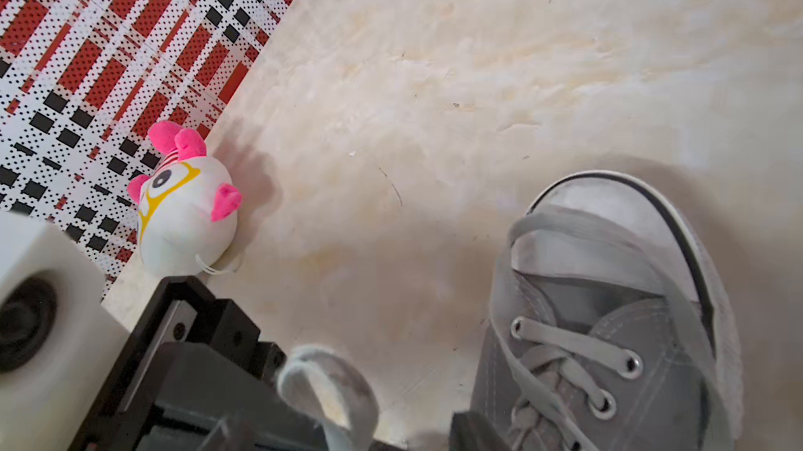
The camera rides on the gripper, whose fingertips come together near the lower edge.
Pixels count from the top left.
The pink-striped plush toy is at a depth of 38 cm.
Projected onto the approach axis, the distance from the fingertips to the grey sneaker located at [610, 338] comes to 5 cm.
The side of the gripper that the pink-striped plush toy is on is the left.
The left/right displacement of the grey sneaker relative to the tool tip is 10 cm to the right.
